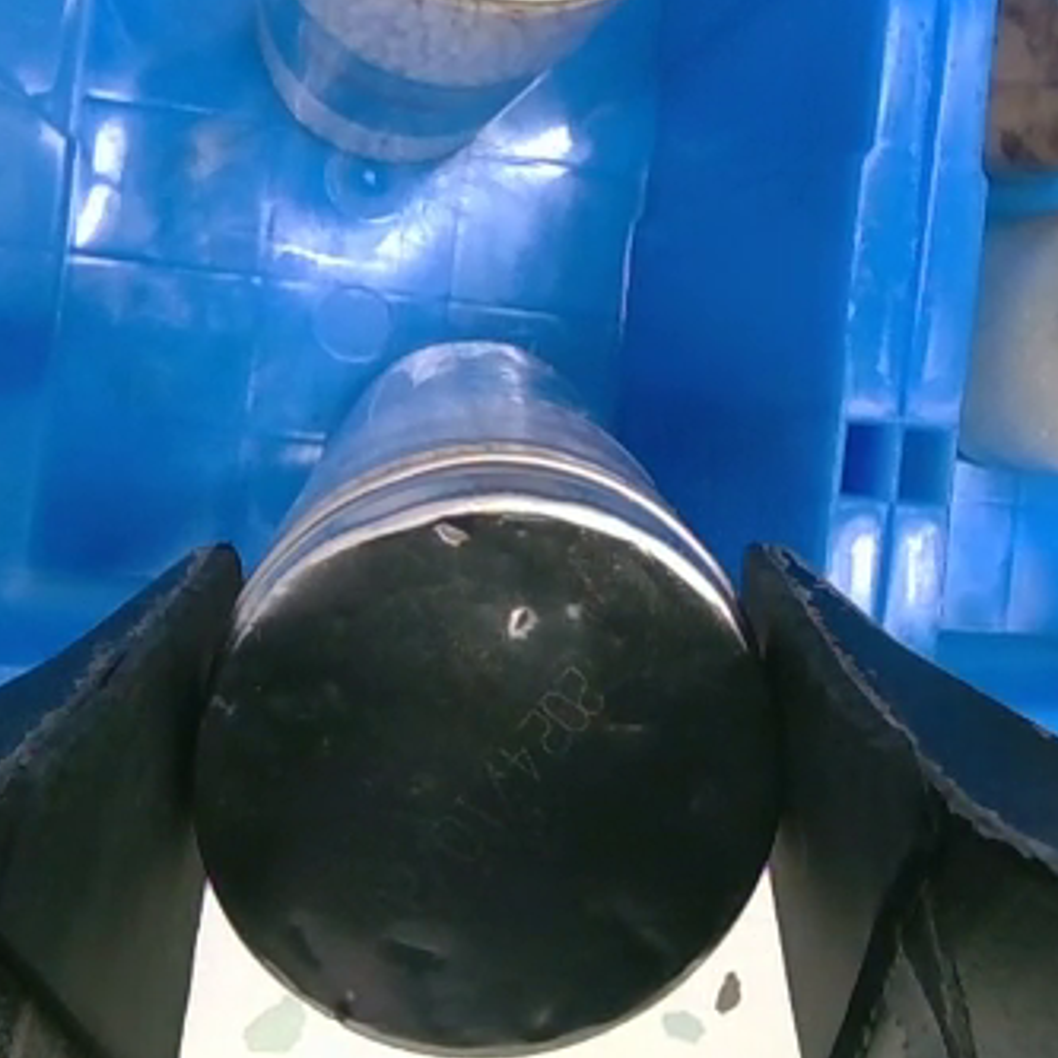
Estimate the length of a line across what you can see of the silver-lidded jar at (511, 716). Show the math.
Actual size ≈ 5.4 cm
Opposite edges: (332, 1014), (651, 487)
Apparent size = √((651 − 332)² + (1014 − 487)²) = 616 px
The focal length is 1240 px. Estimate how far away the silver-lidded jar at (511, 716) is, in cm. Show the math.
Distance = focal length × actual size / apparent size = 1240 × 5.4 / 616 = 10.9 cm
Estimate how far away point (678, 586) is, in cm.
10.6
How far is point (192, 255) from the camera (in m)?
0.27
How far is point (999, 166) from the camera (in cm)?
30.4
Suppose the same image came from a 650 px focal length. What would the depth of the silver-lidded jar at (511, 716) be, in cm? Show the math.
Distance = focal length × actual size / apparent size = 650 × 5.4 / 616 = 5.7 cm
